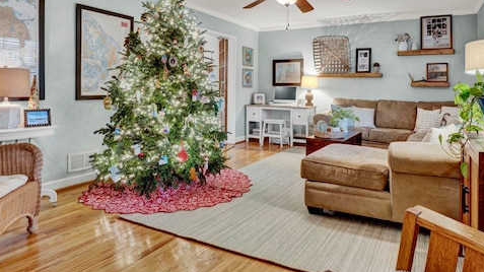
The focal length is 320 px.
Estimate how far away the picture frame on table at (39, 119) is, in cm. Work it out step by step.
Edge pixels: (23, 117), (51, 117)
Actual size: about 25.8 cm
Size in pixels = 51 - 23 = 28 px
Depth = focal length * actual size / size in pixels = 320 * 25.8 / 28 = 294.9 cm
